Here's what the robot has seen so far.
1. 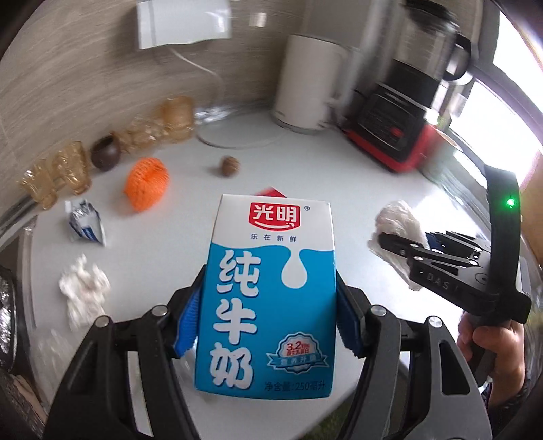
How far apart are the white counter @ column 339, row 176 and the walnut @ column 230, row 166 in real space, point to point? about 0.210 metres
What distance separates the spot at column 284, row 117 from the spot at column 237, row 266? about 0.474 metres
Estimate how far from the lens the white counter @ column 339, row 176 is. about 0.392 metres
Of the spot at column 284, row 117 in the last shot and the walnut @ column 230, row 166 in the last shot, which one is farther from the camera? the spot at column 284, row 117 in the last shot
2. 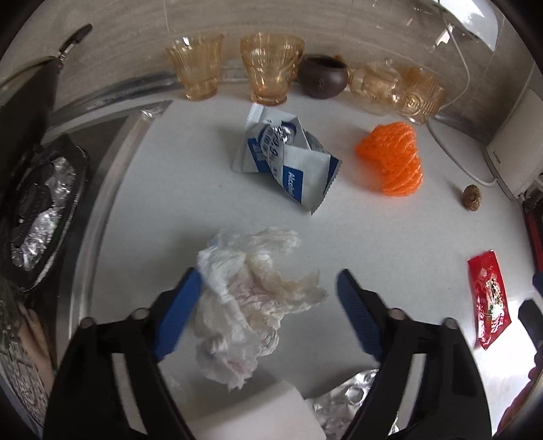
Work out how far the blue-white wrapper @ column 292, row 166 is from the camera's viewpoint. about 0.153 metres
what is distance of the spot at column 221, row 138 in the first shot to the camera about 0.429 metres
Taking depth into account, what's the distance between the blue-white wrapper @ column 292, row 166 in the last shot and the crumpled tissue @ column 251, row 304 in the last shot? about 0.102 metres
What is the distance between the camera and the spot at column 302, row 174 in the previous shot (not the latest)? about 0.379 metres
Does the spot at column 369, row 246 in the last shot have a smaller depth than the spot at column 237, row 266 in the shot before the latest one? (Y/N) N
